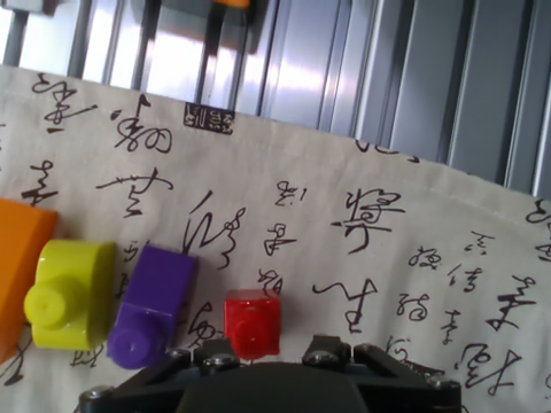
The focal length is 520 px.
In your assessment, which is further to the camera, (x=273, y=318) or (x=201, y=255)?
(x=201, y=255)

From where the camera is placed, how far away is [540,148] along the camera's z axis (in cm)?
33.8

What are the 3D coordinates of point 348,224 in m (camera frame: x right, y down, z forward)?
(0.046, 0.011, 0.326)

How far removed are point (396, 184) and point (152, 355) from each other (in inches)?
6.78

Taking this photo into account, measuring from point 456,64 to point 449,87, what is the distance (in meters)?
0.016

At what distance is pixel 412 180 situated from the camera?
0.315 m

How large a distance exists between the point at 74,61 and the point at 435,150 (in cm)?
23.6

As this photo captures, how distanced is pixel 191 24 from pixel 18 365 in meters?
0.237

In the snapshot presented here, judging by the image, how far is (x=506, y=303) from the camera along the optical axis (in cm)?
32.7

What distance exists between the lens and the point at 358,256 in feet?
1.070

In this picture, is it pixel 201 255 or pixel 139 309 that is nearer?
pixel 139 309

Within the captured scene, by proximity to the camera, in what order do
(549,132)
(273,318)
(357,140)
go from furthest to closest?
(549,132), (357,140), (273,318)

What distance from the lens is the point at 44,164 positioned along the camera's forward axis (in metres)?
0.320

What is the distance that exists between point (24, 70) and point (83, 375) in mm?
190

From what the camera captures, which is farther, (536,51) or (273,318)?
(536,51)

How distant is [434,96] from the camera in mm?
336

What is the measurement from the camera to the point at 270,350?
0.283 metres

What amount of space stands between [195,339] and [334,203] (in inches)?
4.77

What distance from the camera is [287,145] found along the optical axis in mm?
324

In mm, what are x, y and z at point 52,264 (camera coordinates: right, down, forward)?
(-121, 31, 284)

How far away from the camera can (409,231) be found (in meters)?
0.325

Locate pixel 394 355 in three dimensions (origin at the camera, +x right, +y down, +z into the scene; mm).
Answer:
(75, 93, 326)

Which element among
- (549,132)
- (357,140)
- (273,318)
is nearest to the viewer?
(273,318)
